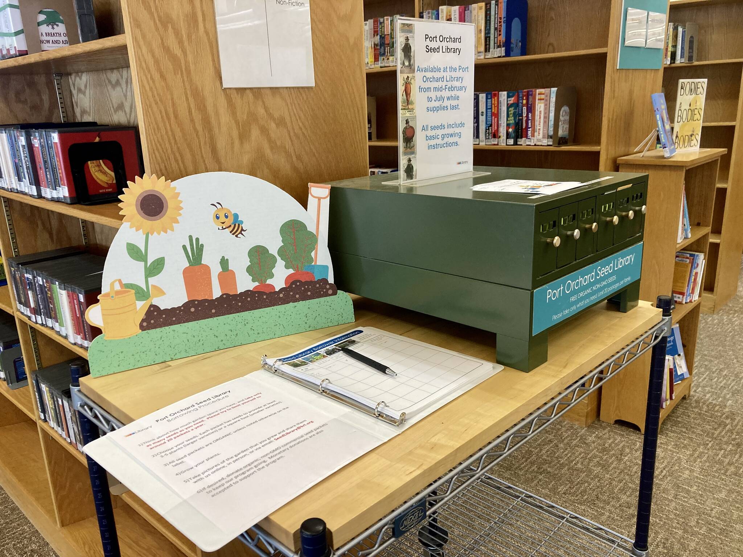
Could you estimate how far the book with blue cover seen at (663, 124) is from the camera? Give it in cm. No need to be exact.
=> 284
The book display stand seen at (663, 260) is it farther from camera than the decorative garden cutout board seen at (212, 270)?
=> Yep.
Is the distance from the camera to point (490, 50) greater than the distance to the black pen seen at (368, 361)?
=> Yep.
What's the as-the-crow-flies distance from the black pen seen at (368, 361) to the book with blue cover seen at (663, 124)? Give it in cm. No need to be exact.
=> 168
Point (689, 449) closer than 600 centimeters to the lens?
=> Yep.
